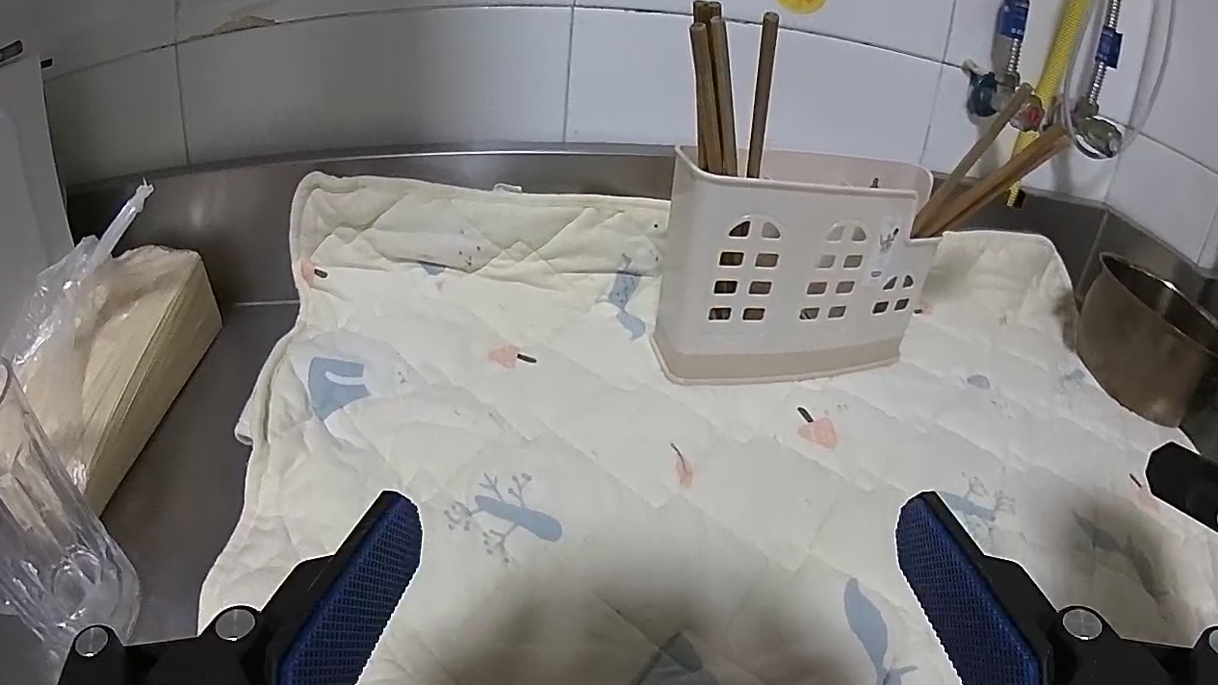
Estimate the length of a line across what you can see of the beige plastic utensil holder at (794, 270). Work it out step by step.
Real span ≈ 15.6 cm
Opposite edges: (786, 379), (808, 153)
Apparent span = √((808 - 786)² + (379 - 153)²) = 227 px
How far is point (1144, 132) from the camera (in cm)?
51.0
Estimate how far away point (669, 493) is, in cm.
30.9
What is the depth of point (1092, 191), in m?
0.58
